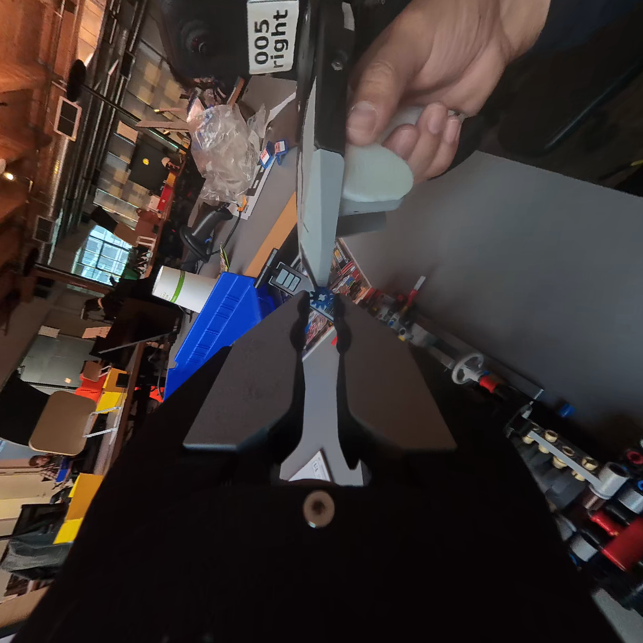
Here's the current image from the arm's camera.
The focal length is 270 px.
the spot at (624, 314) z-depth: 156 millimetres
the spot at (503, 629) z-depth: 38 millimetres
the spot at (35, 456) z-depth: 3955 millimetres
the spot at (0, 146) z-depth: 4510 millimetres
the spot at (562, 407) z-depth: 162 millimetres
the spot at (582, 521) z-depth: 128 millimetres
